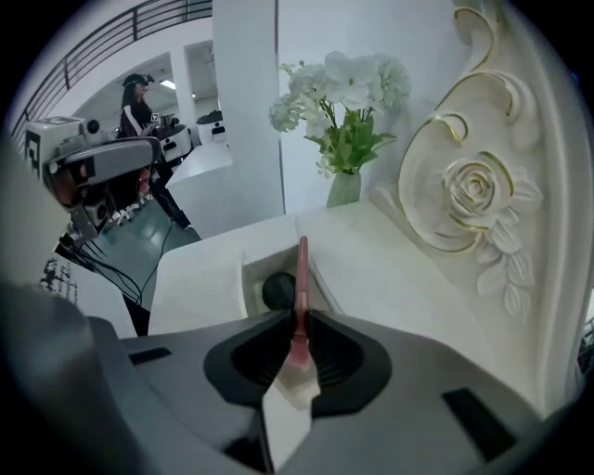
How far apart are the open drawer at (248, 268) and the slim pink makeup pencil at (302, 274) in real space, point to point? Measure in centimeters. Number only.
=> 7.2
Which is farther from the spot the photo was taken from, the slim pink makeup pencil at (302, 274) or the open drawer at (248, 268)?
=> open drawer
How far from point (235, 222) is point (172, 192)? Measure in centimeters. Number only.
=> 39.2
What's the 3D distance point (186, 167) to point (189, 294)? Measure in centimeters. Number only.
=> 85.1
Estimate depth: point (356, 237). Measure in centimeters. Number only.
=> 16.0
